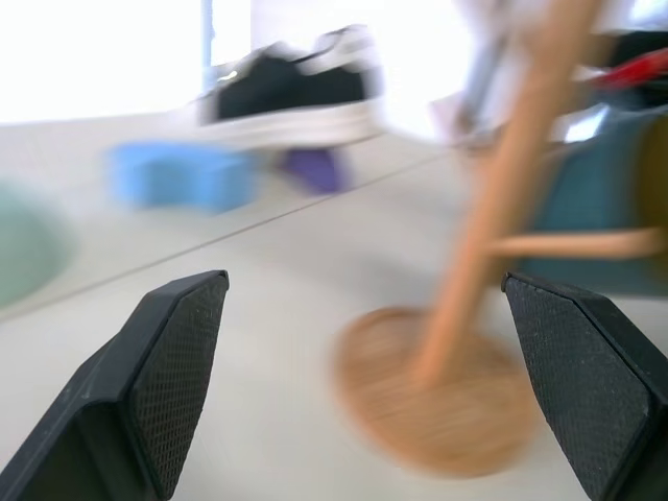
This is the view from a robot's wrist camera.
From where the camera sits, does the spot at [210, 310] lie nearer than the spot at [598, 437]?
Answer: no
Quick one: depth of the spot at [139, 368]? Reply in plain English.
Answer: Looks like 6.1 centimetres.
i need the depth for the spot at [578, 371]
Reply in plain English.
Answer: 7.2 centimetres, roughly.
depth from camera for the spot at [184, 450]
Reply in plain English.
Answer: The camera is 7.3 centimetres from the spot at [184, 450].
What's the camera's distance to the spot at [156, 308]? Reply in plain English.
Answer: Approximately 7.2 centimetres.
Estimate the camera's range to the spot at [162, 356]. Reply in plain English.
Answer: Somewhere near 6.6 centimetres.
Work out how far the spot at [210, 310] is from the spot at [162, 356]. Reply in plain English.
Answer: 2.4 centimetres or so.
